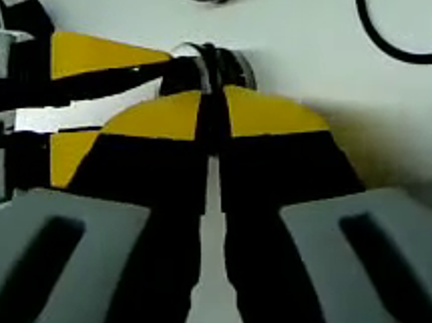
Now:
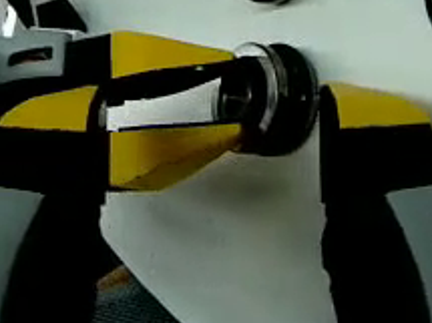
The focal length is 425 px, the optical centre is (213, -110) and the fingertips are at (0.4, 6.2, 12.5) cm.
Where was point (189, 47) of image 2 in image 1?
[127, 47]
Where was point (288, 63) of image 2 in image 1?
[221, 63]
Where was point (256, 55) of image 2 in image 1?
[191, 55]
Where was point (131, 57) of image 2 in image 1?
[70, 58]
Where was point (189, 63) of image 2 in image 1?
[127, 64]
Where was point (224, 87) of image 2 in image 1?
[163, 87]
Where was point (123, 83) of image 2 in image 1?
[64, 84]
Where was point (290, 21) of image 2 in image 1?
[227, 19]
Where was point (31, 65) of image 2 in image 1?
out of view
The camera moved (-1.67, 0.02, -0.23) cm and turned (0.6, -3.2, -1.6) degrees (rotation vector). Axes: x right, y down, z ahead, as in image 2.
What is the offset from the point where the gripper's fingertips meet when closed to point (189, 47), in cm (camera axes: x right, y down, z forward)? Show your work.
Match in image 1: (127, 47)
Lens distortion: too large to triangulate
Depth ≈ 14.9 cm
Right of the camera ≈ -0.9 cm
Down from the camera ≈ 5.8 cm
From the fingertips = (right, down, depth) − fingertips = (-0.9, 5.8, 14.9) − (0.4, 6.2, 12.5) = (-1.3, -0.4, 2.4) cm
Between the fingers? no
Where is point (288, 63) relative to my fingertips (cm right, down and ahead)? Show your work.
Match in image 1: (221, 63)
Lens distortion: too large to triangulate
Depth ≈ 13.4 cm
Right of the camera ≈ 2.6 cm
Down from the camera ≈ 5.9 cm
From the fingertips = (right, down, depth) − fingertips = (2.6, 5.9, 13.4) − (0.4, 6.2, 12.5) = (2.2, -0.3, 0.9) cm
Between the fingers? maybe
